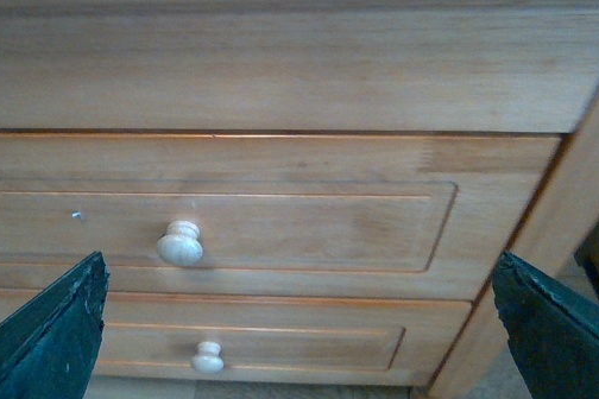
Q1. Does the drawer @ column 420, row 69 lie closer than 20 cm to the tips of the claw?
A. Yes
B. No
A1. A

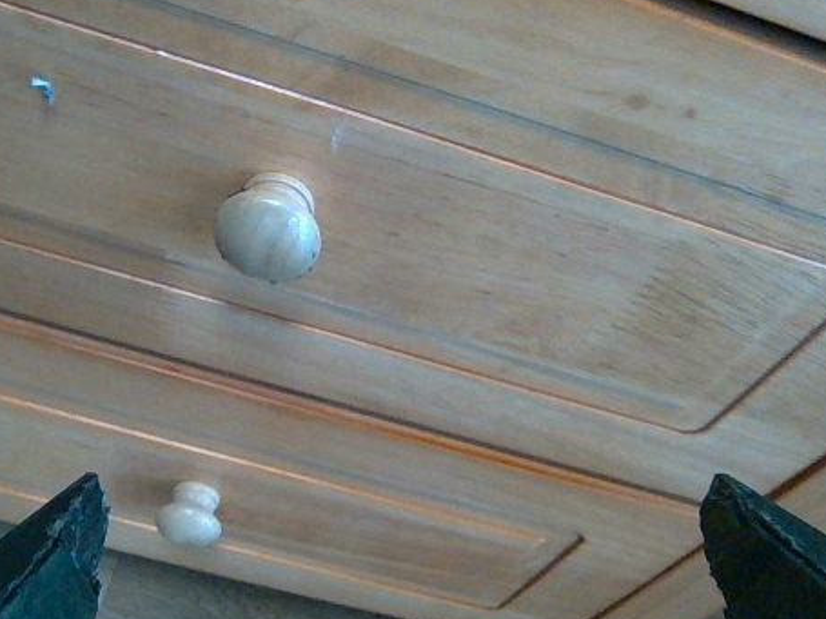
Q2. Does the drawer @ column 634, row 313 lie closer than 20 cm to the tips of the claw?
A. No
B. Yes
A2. B

